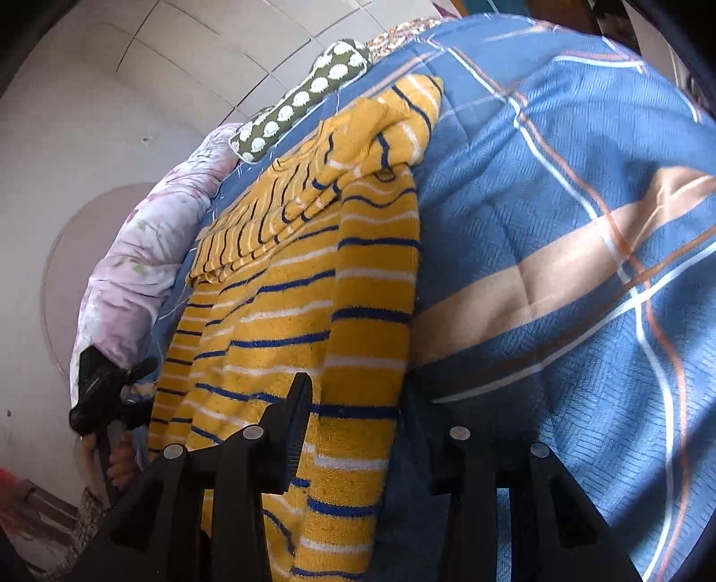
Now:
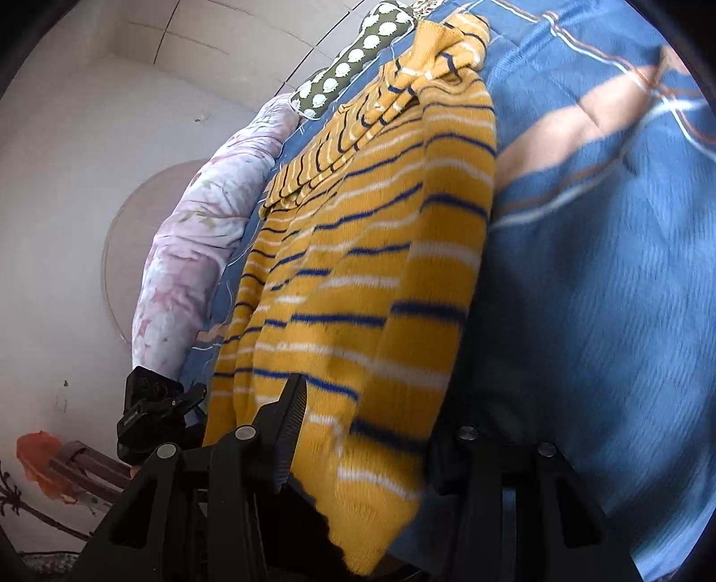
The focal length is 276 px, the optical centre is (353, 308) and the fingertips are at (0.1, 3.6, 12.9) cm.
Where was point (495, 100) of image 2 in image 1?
[423, 229]
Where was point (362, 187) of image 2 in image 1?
[274, 307]
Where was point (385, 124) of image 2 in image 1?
[306, 220]
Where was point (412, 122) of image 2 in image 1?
[332, 231]
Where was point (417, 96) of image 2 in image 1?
[341, 197]
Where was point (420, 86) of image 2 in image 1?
[346, 184]
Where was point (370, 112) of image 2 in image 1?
[291, 206]
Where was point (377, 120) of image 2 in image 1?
[298, 216]
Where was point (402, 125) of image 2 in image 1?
[322, 233]
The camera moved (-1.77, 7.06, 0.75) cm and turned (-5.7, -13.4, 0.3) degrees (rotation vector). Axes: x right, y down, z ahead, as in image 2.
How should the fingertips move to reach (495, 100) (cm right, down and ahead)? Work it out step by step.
Same point in image 1: (423, 229)
Lens distortion: too large to triangulate
Estimated depth ≈ 12.4 cm
Right of the camera ≈ 9.4 cm
Down from the camera ≈ -13.8 cm
Offset = (right, down, depth) - fingertips = (9.4, -13.8, 12.4) - (0.1, 3.6, 12.9) = (9.3, -17.4, -0.5) cm
Would closing now pinch that exact spot? no
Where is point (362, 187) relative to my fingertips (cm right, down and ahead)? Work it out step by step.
Same point in image 1: (274, 307)
Lens distortion: too large to triangulate
Estimated depth ≈ 18.4 cm
Right of the camera ≈ 0.7 cm
Down from the camera ≈ -8.6 cm
Offset = (right, down, depth) - fingertips = (0.7, -8.6, 18.4) - (0.1, 3.6, 12.9) = (0.6, -12.2, 5.5) cm
Would closing now pinch that exact spot? no
